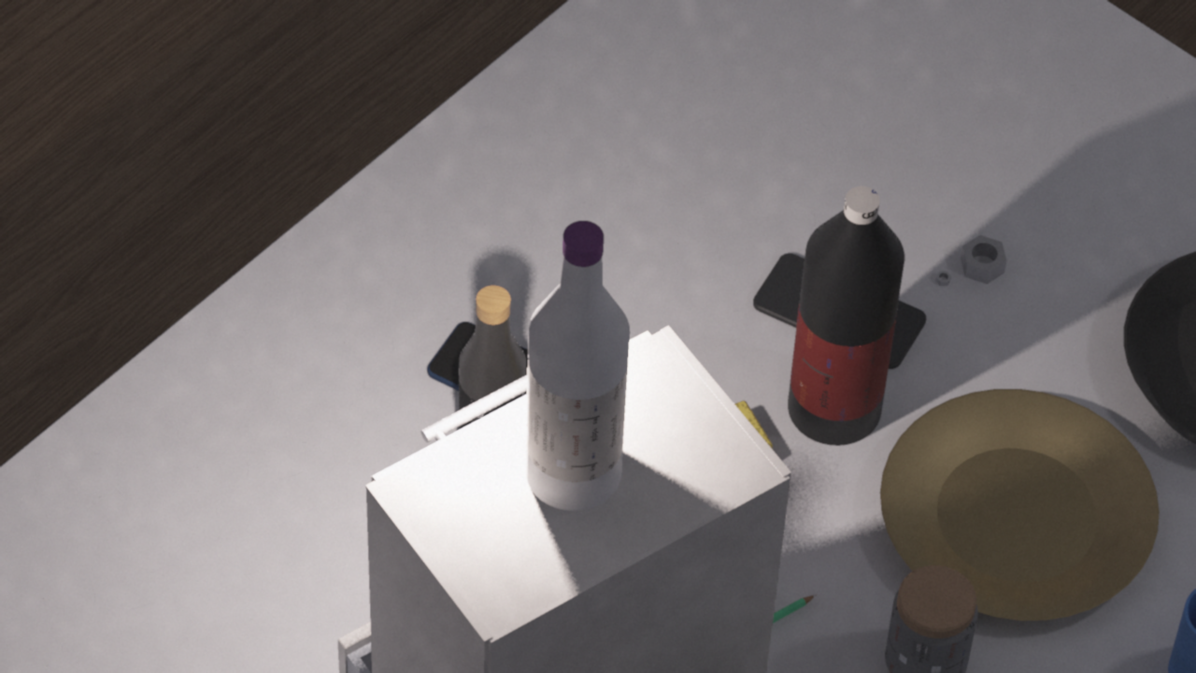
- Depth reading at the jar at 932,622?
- 3.38 meters
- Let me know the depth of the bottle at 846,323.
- 3.47 meters
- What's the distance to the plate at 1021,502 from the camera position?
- 3.58 meters
